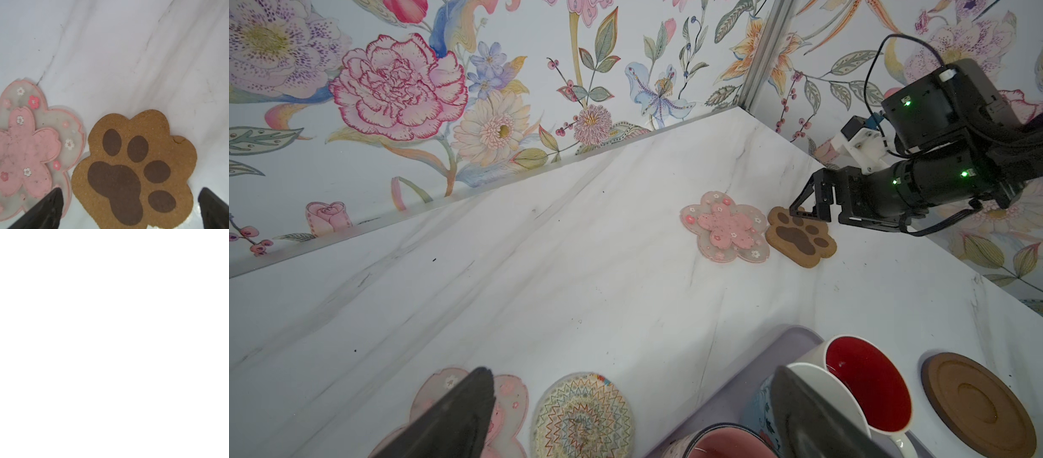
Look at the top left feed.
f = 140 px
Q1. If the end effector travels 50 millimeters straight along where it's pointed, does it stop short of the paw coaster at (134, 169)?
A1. No

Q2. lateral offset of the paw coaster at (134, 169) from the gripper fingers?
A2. It comes to 6 millimeters to the right.

